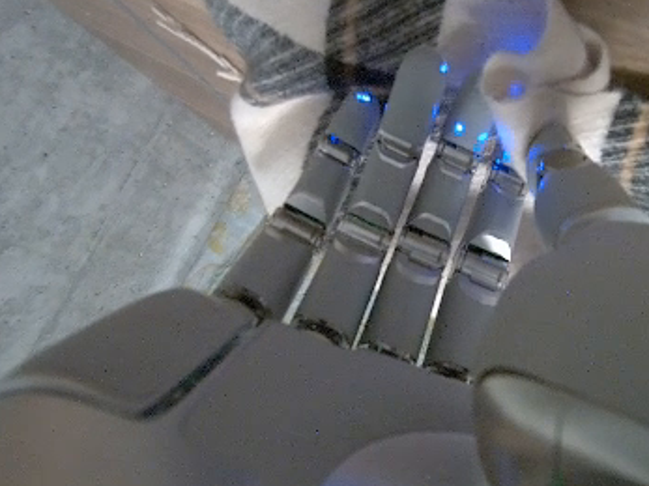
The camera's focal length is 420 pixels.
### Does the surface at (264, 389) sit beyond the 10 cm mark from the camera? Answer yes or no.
No.

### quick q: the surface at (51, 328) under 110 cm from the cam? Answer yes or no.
Yes.

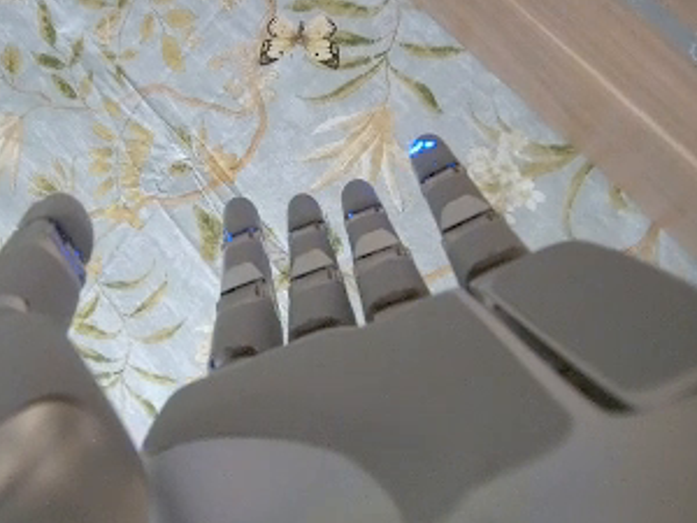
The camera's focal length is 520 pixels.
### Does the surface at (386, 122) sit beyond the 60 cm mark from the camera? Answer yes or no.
No.

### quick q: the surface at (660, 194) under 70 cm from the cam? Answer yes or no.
Yes.

